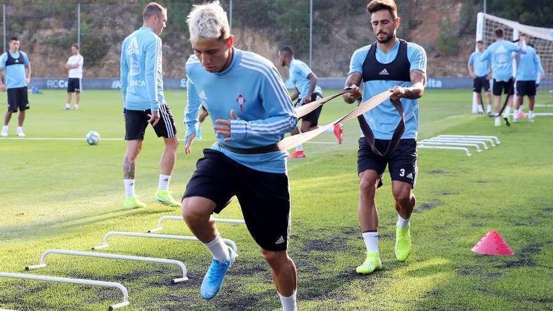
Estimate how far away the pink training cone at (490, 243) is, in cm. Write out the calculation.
Endpoints: (471, 250), (513, 250)
Physical size: about 35.0 cm
Size in pixels = 513 - 471 = 42 px
Focal length: about 800 px
Distance from the camera = focal length * physical size / size in pixels = 800 * 35.0 / 42 = 666.7 cm
